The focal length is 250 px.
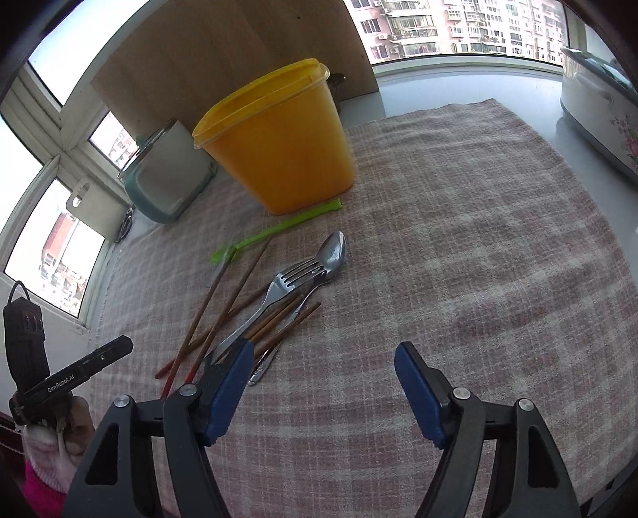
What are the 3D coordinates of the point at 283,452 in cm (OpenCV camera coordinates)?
(-3.2, 14.8, 16.8)

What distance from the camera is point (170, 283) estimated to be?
328mm

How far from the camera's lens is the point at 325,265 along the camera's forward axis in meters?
0.224

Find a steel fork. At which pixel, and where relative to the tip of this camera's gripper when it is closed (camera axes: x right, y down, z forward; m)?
[275, 291], offset (-0.045, -0.023, 0.102)

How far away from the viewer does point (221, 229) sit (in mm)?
331

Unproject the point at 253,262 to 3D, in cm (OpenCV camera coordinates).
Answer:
(-7.7, -1.6, 26.9)

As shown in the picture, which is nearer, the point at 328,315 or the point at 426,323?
the point at 426,323

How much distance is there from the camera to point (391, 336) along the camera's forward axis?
184mm

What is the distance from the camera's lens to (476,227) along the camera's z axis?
0.191m

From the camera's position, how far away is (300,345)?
0.685 feet

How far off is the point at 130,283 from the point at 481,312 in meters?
0.567

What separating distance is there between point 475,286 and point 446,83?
45.1 centimetres

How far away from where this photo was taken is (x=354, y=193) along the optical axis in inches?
10.46

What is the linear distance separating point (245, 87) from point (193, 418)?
0.319 metres

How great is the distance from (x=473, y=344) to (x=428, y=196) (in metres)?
0.153

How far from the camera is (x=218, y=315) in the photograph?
26.1 cm

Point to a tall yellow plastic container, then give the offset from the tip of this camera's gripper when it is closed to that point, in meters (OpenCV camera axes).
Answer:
(279, 139), offset (-0.038, -0.159, 0.062)

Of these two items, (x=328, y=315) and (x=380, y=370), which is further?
(x=328, y=315)

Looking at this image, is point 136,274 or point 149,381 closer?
point 149,381
